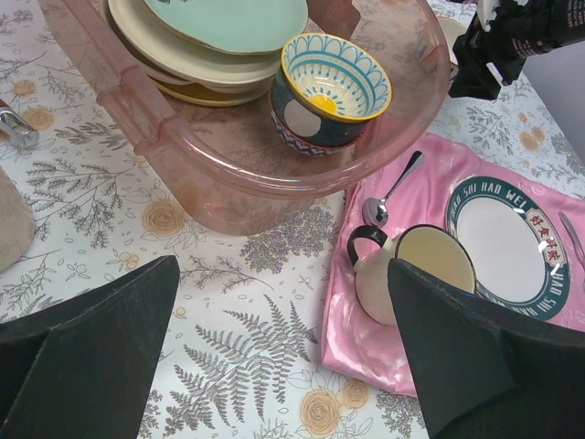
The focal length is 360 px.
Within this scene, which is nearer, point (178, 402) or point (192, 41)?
point (178, 402)

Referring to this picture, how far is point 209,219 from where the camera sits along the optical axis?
0.340m

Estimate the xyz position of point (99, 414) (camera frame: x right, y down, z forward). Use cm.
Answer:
(-4.6, 4.8, 8.8)

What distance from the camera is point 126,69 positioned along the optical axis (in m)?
0.219

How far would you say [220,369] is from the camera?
318mm

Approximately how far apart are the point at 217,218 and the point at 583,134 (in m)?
0.719

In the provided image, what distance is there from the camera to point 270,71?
0.386m

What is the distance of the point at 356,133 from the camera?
368 mm

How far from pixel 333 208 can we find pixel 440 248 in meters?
0.126

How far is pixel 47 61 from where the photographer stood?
0.379 metres

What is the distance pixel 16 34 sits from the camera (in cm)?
38.0

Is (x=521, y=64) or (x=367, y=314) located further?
(x=521, y=64)

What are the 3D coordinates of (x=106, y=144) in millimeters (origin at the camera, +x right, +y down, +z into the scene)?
(-183, -81, 365)

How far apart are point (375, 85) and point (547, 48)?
0.196 metres

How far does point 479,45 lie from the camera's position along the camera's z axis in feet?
1.405

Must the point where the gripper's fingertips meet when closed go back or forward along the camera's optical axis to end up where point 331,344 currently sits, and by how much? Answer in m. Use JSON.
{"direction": "forward", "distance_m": 0.177}

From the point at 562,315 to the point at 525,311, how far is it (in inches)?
3.07

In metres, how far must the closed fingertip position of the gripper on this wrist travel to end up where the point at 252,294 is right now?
0.213

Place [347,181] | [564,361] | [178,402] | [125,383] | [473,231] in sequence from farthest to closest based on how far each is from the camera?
1. [473,231]
2. [178,402]
3. [347,181]
4. [125,383]
5. [564,361]

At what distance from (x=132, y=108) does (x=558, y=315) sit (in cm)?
54.5

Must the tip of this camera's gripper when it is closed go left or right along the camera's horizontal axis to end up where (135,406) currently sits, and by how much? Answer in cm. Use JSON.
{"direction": "left", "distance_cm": 4.5}

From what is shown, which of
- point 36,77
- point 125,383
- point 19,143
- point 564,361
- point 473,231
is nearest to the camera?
point 564,361

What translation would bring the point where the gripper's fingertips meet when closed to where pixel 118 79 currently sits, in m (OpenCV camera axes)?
(-0.103, -0.108, 0.074)

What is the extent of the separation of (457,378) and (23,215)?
324 mm

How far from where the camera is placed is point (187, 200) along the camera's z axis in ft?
1.092

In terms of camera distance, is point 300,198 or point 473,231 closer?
point 300,198

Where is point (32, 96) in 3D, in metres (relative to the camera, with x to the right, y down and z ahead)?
(-0.257, -0.128, 0.359)
